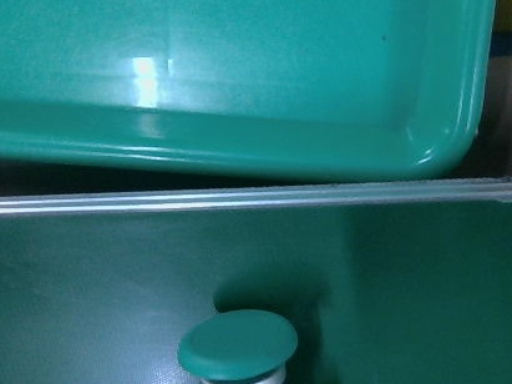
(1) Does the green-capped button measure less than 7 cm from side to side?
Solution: Yes.
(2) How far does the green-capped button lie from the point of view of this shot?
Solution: It's 18.4 cm away.
